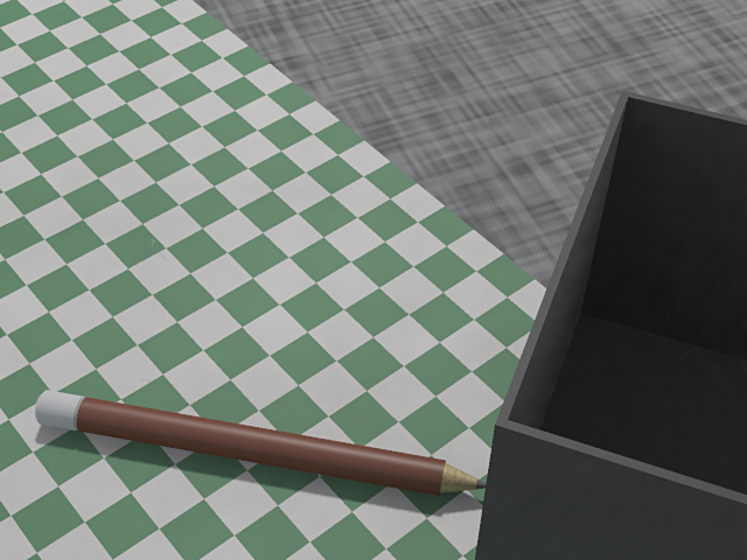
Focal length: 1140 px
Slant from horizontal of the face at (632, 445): 0 degrees
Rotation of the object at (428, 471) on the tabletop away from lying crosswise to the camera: 12 degrees
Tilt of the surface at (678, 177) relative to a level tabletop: 90 degrees
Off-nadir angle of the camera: 42 degrees
